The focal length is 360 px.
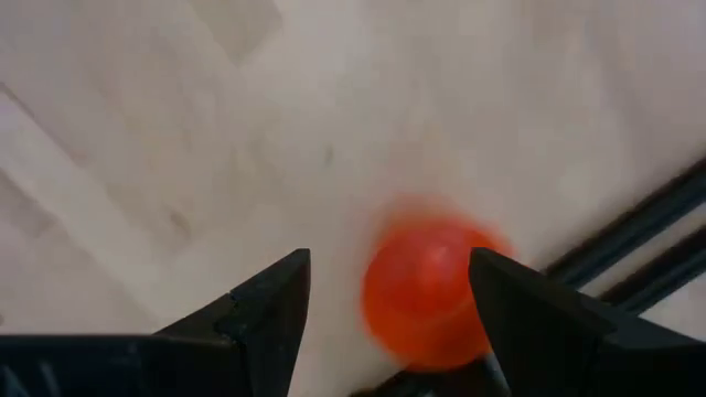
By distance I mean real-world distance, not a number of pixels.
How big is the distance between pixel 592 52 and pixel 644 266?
0.19 metres

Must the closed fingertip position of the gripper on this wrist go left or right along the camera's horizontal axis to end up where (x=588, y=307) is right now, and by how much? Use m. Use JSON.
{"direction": "right", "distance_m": 0.034}

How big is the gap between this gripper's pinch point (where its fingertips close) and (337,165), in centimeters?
17.9

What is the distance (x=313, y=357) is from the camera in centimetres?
30.4

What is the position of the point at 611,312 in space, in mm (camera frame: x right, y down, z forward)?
(48, 21, 66)

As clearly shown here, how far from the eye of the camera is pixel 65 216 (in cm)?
26.9

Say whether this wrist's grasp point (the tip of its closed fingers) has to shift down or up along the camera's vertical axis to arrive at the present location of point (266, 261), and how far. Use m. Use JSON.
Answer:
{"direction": "down", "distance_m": 0.031}

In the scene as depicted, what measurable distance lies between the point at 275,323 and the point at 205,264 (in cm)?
23.6

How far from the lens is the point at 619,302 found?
1.000 ft

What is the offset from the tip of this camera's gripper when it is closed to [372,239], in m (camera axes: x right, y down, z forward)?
(0.004, 0.014, 0.183)

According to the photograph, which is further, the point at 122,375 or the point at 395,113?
the point at 395,113

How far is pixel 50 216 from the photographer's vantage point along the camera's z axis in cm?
26.8

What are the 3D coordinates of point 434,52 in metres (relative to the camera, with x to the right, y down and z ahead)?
(0.061, -0.113, 0.272)

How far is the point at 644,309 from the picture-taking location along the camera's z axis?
305 millimetres

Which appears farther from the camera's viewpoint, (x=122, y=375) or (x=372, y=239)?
(x=372, y=239)

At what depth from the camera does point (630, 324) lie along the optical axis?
6.1cm

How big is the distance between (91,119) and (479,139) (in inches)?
11.62

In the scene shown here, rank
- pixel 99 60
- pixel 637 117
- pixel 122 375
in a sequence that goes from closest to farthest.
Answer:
pixel 122 375
pixel 99 60
pixel 637 117

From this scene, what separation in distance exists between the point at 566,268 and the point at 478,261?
0.26 metres

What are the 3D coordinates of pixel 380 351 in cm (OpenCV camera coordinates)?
(2.2, 13.1, 30.9)

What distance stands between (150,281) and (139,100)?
0.459ft

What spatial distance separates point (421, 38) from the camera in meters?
0.27

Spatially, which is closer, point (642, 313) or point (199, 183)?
point (199, 183)

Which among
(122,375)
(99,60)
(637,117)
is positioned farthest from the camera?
(637,117)

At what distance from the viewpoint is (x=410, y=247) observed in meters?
0.29

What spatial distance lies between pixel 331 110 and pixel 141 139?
144 mm

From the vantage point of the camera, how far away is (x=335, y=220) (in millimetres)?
287
